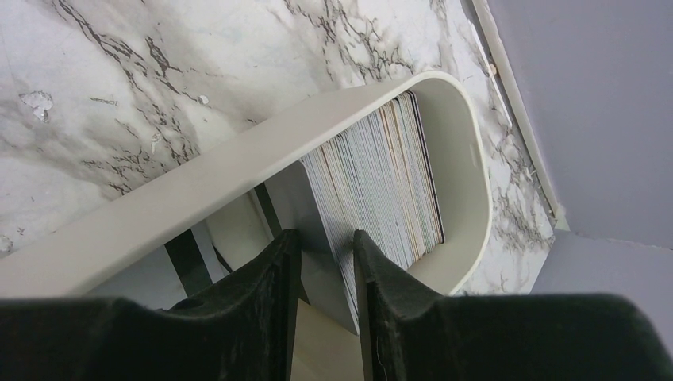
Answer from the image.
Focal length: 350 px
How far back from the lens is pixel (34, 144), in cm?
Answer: 12.7 centimeters
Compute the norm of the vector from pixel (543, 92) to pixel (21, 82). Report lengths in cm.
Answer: 37.7 centimeters
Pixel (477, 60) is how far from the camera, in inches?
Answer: 11.2 inches
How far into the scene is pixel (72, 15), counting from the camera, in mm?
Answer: 128 millimeters
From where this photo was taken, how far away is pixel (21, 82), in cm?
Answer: 12.2 centimeters
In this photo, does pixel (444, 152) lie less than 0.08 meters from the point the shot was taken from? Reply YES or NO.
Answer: NO
